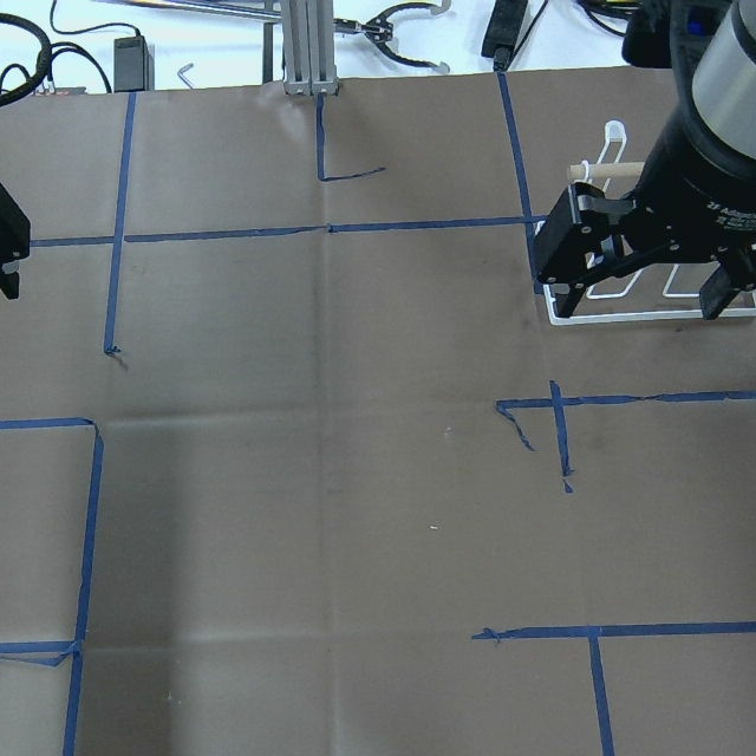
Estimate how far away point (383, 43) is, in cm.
121.1
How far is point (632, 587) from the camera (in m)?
0.792
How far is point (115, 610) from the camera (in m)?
0.807
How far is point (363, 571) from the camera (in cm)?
80.8
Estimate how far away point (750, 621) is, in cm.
77.2
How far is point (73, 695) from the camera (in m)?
0.775
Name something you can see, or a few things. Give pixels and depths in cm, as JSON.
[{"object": "black power adapter", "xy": [134, 57], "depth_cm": 121.6}]
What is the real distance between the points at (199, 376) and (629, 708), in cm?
54.1
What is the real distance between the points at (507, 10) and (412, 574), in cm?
88.7
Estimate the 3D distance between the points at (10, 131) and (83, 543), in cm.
58.6
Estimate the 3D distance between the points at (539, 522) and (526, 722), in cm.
19.1
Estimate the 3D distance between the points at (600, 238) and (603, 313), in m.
0.468
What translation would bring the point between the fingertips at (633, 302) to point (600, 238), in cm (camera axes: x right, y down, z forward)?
-4.1, -2.9, -5.6
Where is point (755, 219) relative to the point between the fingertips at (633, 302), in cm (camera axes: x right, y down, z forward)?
0.0, -1.8, -14.2
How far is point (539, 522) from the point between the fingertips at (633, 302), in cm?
34.7
